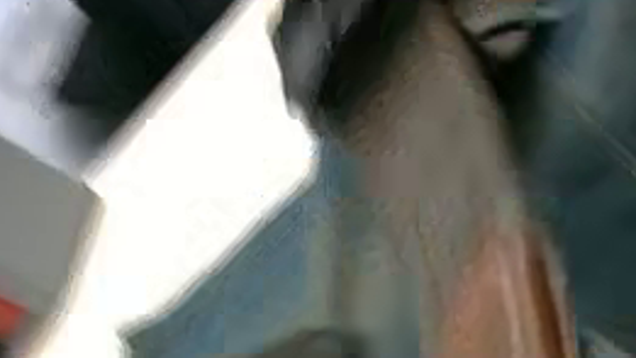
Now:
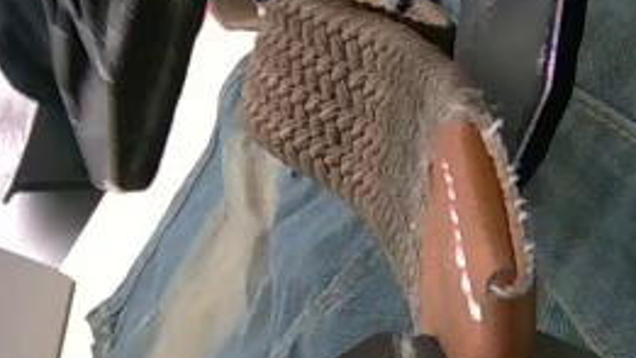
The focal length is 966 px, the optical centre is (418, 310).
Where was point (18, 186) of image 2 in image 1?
[59, 97]
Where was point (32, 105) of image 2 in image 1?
[80, 15]
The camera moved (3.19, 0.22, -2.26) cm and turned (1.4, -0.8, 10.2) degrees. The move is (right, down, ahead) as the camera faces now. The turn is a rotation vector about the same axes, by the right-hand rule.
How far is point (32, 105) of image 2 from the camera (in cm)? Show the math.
Match in image 1: (80, 15)
Lens distortion: small
Without the rotation = (80, 15) rotated by (-1.4, 0.8, -10.2) degrees = (53, 104)
Shift in x = 53 - 32 = 21 px
Pixels from centre = 53 - 418 = -365 px
Depth = (focal length × move right - pixels from centre × move ahead) / shift = (966 × 3.19 - (-365) × (-2.26)) / 21 = (3081.54 - 824.9) / 21 = 2256.64 / 21 = 107.5 cm
